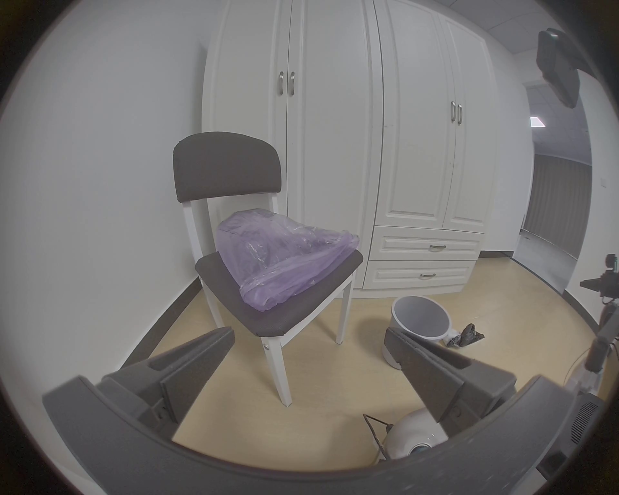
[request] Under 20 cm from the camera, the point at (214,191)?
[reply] No.
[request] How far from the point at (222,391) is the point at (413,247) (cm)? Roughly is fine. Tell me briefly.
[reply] Straight line: 106 cm.
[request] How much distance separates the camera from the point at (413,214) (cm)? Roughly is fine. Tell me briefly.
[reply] About 72 cm from the camera.
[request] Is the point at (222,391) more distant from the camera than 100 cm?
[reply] No.
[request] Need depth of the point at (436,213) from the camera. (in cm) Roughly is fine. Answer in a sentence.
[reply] The depth is 71 cm.
